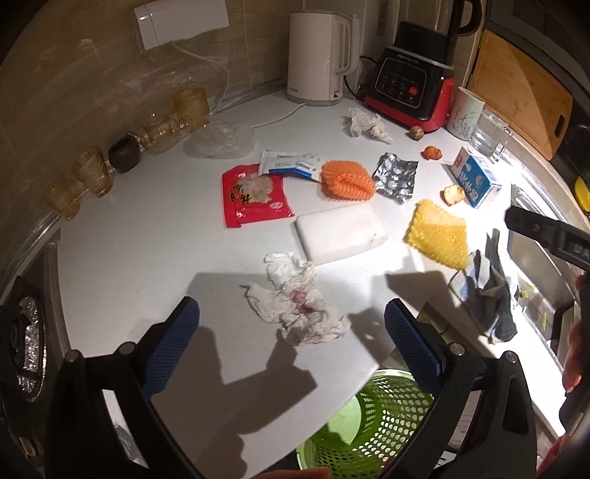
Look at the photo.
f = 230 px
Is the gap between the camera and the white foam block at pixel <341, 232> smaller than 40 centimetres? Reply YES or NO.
YES.

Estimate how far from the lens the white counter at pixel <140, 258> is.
26.1 centimetres.

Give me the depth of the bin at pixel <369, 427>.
44.1 centimetres.

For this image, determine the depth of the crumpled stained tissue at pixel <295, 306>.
22.9 centimetres.

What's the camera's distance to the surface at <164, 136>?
38.0 centimetres.

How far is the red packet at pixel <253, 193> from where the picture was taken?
30.8 centimetres.

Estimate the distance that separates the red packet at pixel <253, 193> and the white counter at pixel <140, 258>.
18.2 centimetres.

